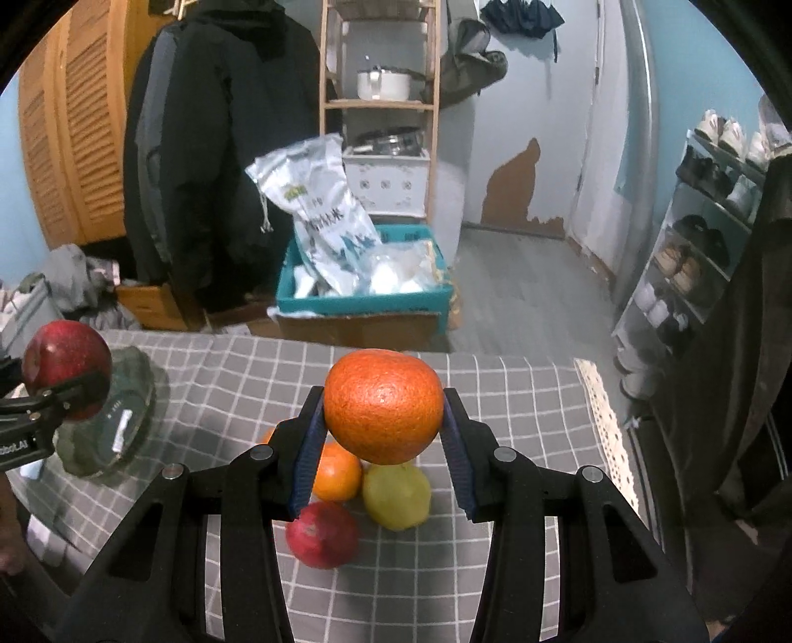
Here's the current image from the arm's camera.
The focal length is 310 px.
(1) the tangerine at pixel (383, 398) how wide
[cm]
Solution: 4.2
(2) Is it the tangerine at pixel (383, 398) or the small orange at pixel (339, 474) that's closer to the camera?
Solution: tangerine
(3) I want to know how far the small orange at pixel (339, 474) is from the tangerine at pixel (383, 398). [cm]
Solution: 21.1
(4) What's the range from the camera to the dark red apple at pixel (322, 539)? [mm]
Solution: 212
